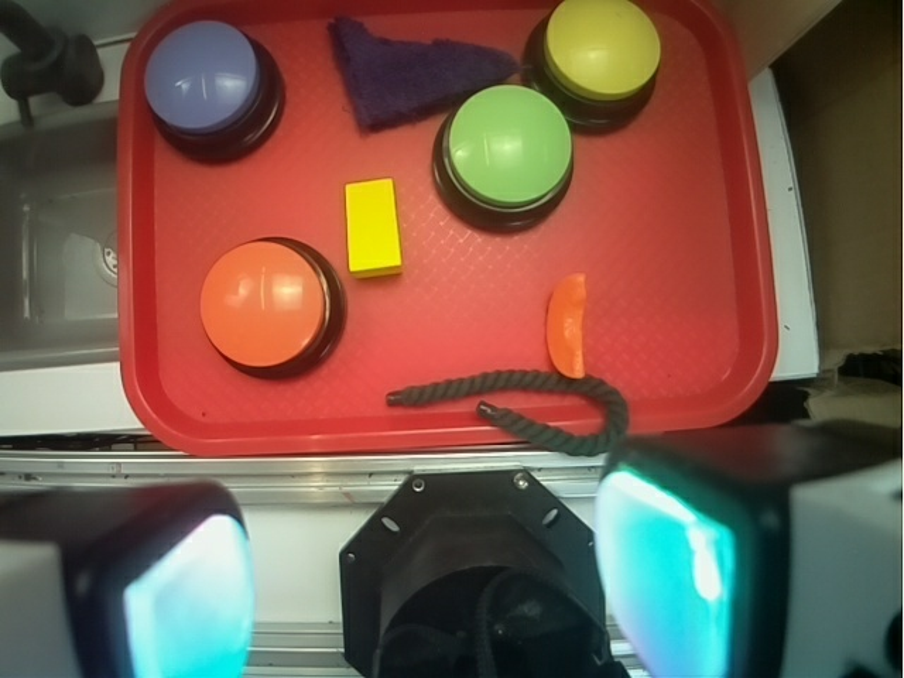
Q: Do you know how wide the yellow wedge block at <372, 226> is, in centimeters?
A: 3.1 centimeters
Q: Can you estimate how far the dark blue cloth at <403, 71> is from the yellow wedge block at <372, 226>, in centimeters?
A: 9.9 centimeters
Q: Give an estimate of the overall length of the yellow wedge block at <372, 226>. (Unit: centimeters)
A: 5.9 centimeters
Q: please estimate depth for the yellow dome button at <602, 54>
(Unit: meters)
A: 0.257 meters
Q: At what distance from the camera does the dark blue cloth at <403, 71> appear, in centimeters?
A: 27.7 centimeters
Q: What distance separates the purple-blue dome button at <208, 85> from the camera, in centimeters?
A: 26.1 centimeters
